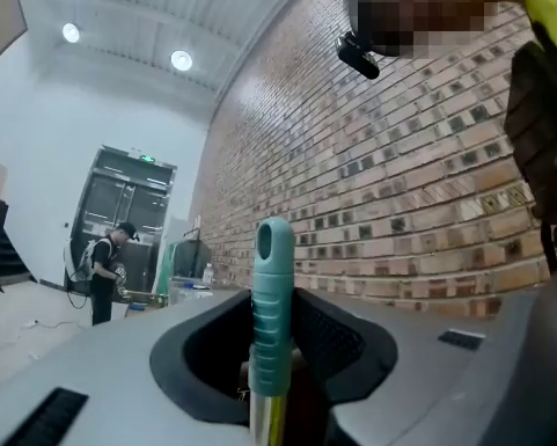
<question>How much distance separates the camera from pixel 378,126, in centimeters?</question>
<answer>53.2</answer>
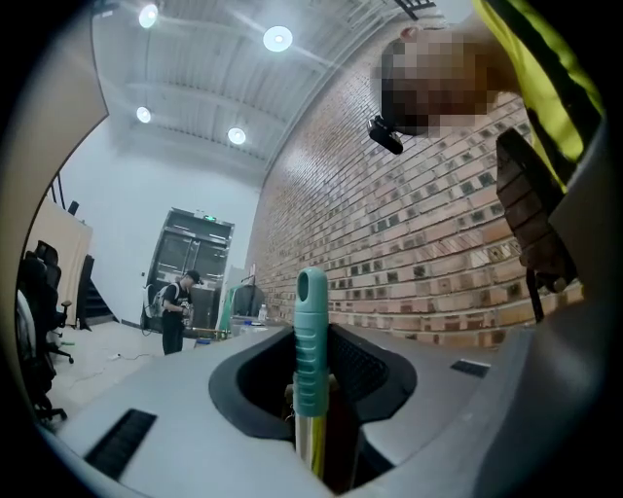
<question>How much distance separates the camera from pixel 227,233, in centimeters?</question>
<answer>382.5</answer>
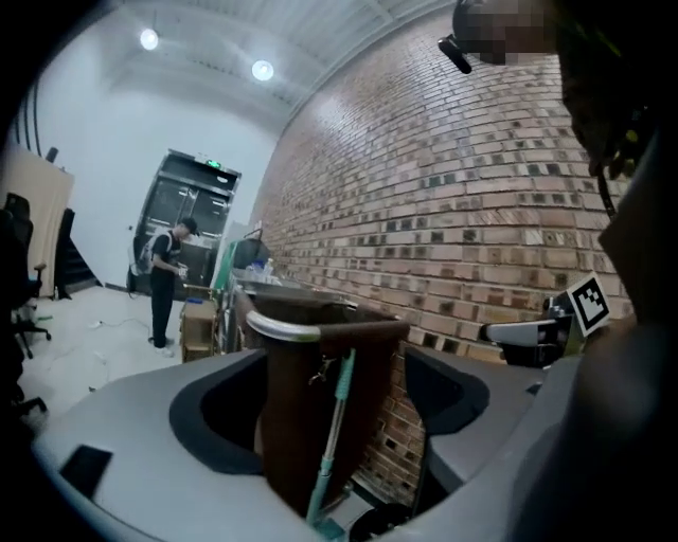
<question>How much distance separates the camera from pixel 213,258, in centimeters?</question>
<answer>306.9</answer>
